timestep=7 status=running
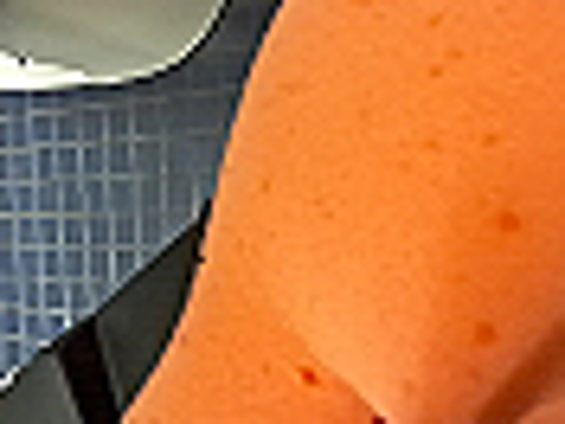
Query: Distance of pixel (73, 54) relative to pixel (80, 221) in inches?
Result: 11.1 inches
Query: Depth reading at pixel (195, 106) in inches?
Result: 29.0 inches
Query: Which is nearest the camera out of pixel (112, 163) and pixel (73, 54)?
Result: pixel (73, 54)
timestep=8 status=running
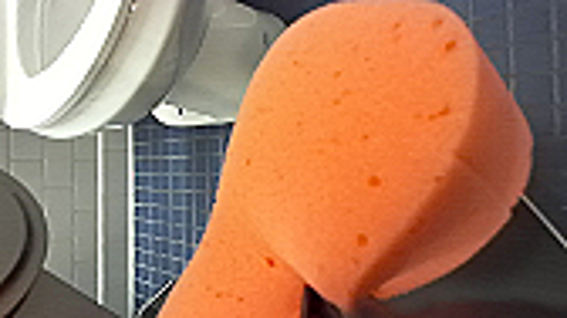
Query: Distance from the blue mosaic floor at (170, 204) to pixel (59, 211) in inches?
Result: 12.1 inches
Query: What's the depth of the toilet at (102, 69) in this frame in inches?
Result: 13.8 inches
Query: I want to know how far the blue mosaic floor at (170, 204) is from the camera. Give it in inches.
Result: 35.5 inches
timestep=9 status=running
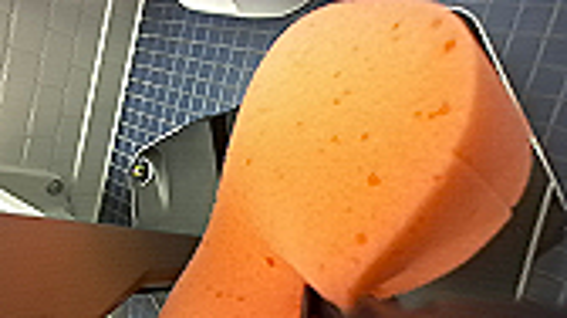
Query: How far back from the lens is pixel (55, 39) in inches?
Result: 32.0 inches
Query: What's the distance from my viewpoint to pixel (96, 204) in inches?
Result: 41.3 inches
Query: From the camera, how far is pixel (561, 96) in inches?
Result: 20.5 inches
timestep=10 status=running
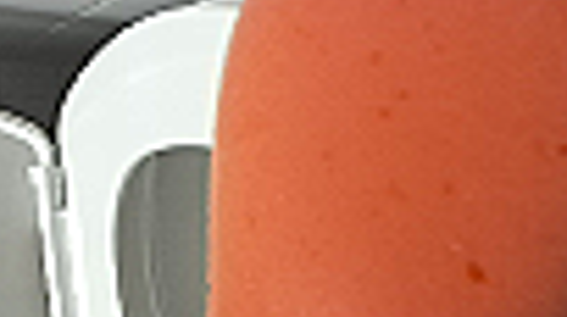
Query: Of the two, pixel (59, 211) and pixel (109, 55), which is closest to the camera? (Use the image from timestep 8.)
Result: pixel (109, 55)
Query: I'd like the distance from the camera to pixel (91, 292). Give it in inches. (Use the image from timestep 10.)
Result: 17.1 inches
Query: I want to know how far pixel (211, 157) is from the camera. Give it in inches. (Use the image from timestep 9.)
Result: 20.9 inches
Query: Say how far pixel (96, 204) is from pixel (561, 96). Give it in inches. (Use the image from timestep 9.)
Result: 51.0 inches
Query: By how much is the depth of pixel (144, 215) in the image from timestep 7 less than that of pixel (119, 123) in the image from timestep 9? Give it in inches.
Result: 9.0 inches
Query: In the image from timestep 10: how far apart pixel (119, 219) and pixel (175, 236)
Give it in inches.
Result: 2.6 inches
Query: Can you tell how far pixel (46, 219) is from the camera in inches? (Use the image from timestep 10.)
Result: 17.9 inches
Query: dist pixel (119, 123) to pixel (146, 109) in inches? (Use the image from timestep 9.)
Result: 5.4 inches
